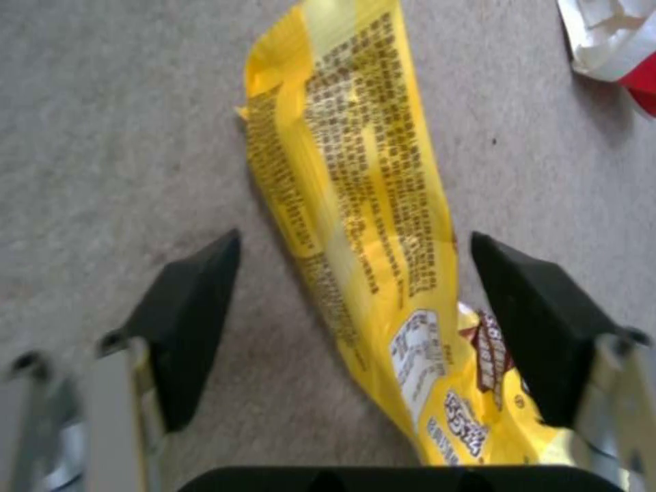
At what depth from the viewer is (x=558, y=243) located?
7.60 inches

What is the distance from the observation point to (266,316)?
12.8 cm

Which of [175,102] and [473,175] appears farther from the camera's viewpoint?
[473,175]

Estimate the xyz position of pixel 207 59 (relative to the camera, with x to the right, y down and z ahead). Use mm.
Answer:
(-45, -52, 123)

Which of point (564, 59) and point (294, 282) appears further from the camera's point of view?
point (564, 59)

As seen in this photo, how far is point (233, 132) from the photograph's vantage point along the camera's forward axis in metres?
0.13

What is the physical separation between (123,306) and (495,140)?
0.18 metres

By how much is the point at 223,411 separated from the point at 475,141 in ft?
0.48

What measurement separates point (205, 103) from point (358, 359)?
9.1 centimetres

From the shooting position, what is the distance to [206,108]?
0.12m

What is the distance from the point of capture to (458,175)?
16.1 cm

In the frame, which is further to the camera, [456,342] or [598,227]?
[598,227]

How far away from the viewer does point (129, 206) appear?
111 millimetres

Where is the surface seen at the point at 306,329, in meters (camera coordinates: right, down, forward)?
(-0.009, 0.025, 0.135)

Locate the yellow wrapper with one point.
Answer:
(355, 206)

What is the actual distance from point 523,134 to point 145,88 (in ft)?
0.60

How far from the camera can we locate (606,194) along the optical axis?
21.7 cm

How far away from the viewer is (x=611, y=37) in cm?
20.0
